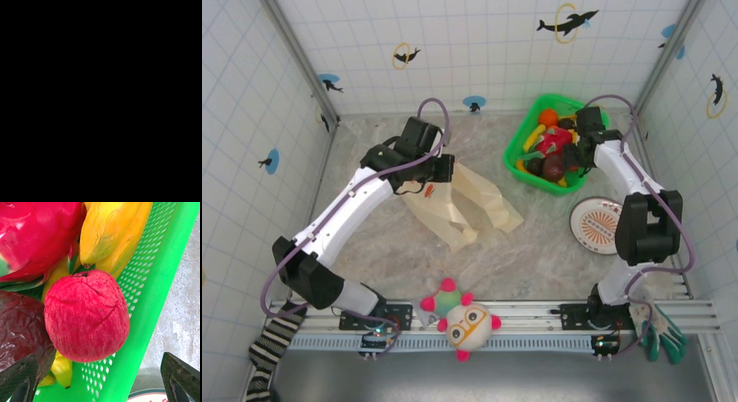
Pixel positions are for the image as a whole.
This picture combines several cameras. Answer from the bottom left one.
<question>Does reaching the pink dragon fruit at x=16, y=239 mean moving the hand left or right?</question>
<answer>left</answer>
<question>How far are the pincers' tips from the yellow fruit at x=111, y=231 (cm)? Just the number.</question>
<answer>9</answer>
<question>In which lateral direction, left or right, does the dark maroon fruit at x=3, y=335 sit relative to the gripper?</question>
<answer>left</answer>
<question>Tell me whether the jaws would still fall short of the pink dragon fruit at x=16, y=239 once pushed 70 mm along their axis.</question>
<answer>No.</answer>
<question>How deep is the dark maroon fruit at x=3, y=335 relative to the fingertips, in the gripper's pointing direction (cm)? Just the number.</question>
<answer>2</answer>
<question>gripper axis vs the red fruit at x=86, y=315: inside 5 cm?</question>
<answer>Yes.</answer>
